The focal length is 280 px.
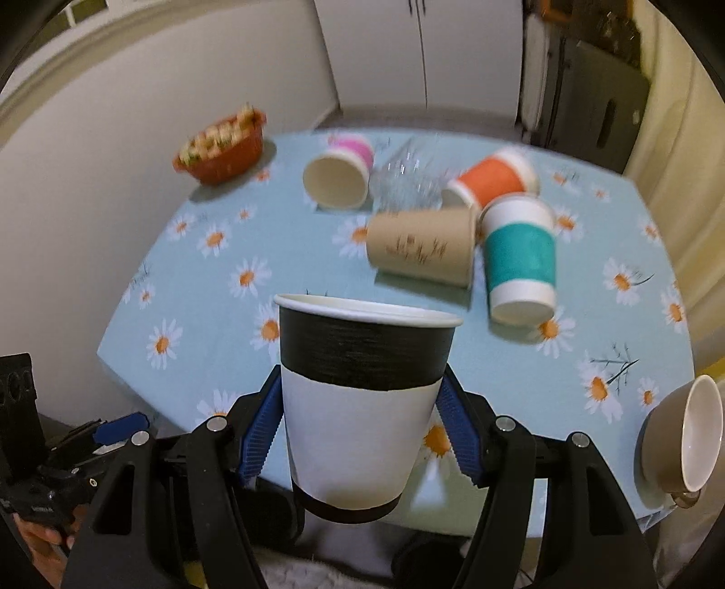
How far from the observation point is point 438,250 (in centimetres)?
20.1

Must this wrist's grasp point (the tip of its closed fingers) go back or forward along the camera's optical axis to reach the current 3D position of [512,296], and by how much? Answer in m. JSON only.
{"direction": "forward", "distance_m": 0.047}

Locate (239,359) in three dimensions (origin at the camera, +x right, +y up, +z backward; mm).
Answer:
(-113, -54, -241)

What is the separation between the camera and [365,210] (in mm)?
311

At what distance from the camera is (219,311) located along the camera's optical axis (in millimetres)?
273

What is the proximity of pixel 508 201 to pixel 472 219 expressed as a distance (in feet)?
0.151

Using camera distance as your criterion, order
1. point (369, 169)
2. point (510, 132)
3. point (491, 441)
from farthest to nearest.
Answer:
1. point (510, 132)
2. point (369, 169)
3. point (491, 441)

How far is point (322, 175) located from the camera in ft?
0.922

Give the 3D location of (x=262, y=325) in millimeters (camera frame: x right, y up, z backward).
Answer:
(-92, -23, -255)

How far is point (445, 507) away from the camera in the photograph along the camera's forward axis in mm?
152

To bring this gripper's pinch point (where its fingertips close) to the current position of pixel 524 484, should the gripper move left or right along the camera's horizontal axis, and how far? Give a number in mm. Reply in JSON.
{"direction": "right", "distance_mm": 39}

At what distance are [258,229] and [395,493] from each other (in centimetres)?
32.1

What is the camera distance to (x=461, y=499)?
0.502 ft

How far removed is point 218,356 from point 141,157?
0.639 meters

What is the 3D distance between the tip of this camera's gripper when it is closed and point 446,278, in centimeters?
12.5

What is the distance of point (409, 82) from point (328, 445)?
5.319 feet

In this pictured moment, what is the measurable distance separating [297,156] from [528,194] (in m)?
0.354

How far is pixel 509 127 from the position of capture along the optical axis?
1143 mm

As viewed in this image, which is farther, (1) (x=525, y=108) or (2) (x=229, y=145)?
(1) (x=525, y=108)

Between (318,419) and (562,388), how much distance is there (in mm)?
206

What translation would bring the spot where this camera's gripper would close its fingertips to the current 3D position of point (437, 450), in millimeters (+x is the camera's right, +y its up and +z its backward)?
(57, -72, -47)

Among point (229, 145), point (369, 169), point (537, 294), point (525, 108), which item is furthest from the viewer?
point (525, 108)

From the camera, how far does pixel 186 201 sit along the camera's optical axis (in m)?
0.417

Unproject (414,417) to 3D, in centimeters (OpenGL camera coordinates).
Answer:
(1.9, -4.0, -8.8)

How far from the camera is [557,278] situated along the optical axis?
22.5cm

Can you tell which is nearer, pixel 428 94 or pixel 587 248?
pixel 587 248

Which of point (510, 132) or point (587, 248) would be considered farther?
point (510, 132)
